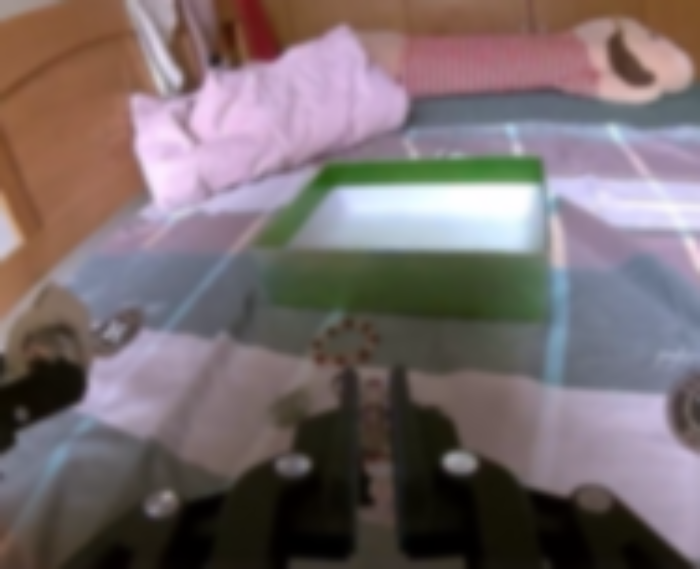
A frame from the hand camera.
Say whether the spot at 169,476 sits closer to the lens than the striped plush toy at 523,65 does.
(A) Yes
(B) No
(A)
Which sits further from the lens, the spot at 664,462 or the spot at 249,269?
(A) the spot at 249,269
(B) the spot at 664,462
(A)
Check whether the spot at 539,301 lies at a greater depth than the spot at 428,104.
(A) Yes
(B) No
(B)
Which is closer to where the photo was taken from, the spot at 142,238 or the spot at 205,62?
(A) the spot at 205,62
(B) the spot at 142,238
(B)
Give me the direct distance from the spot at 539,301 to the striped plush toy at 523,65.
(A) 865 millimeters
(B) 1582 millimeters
(A)
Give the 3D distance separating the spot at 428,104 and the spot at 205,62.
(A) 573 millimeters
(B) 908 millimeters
(A)
